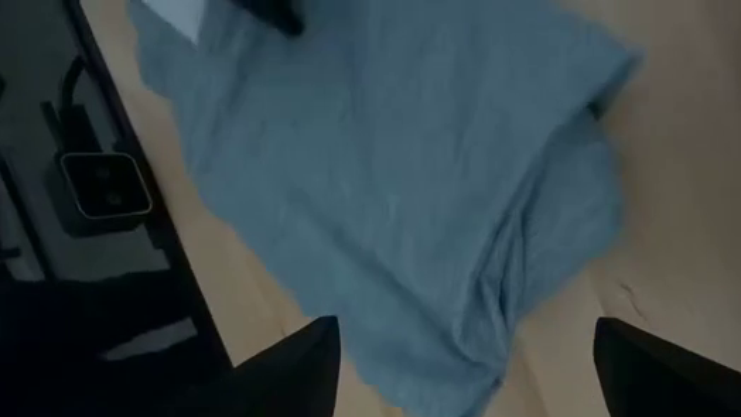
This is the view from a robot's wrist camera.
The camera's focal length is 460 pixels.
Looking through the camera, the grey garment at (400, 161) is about 8.8 inches away.
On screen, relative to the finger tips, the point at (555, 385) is lower.
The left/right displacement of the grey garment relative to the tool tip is 0.9 inches to the left.
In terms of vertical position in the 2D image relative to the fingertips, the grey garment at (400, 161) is further up.
